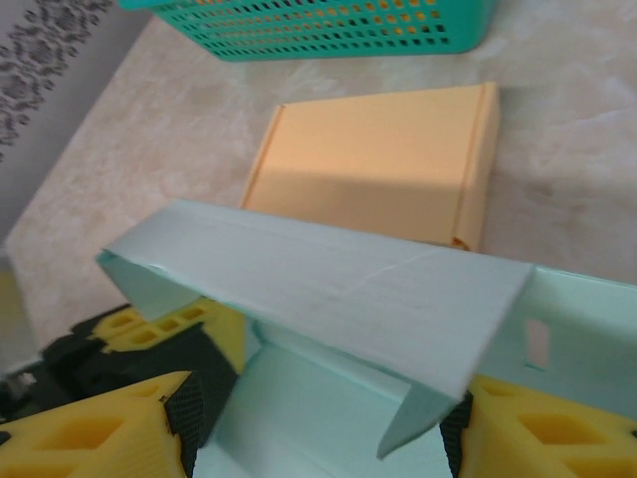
- is it lined up with the tan box located at (394, 164) within 1.1 in or not
- no
- Compute the x-y correction (end-effector frame, no approach) needed to point the gripper at the paper box located at (376, 328). I need it in inches. Reply in plain English.
- Move 0.5 in right and 0.8 in up.
- Tell me whether the jaws would still fall short of the tan box located at (394, 164) once pushed 2.6 in along their axis.
- yes
